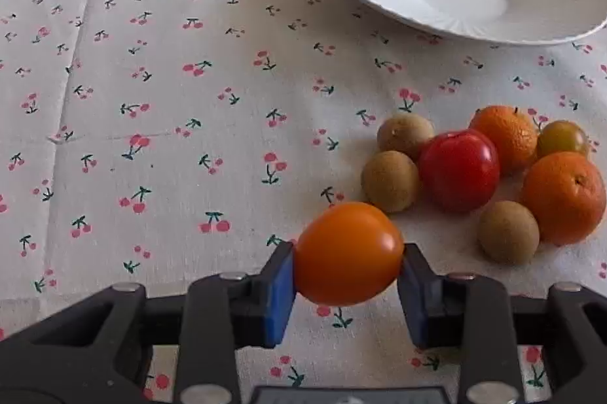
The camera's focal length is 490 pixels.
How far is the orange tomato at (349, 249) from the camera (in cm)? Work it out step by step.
True span ≈ 3.2 cm
Edges: (349, 202), (349, 305)
Span in pixels = 305 − 202 = 103 px
Distance = focal length × true span / span in pixels = 490 × 3.2 / 103 = 15.2 cm
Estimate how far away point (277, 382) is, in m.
0.173
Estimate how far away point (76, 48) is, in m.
0.302
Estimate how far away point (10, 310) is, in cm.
17.5
